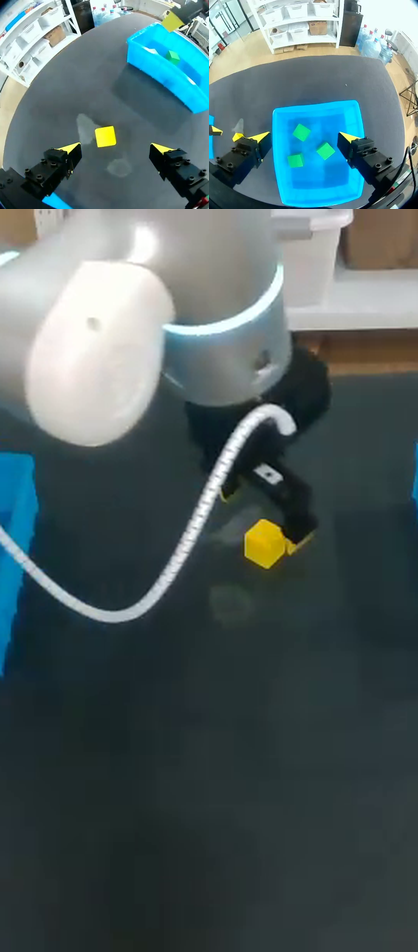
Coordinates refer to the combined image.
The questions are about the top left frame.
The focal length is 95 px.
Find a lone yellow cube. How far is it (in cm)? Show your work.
Position in the image: (105, 136)
Edges: (95, 138), (115, 135)
Apparent size = √((115 − 95)² + (138 − 135)²) = 20 px
True size ≈ 3.4 cm
Depth = focal length × true size / apparent size = 95 × 3.4 / 20 = 16.1 cm
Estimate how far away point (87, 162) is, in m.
0.167
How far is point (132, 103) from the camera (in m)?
0.193
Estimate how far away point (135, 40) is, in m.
0.155
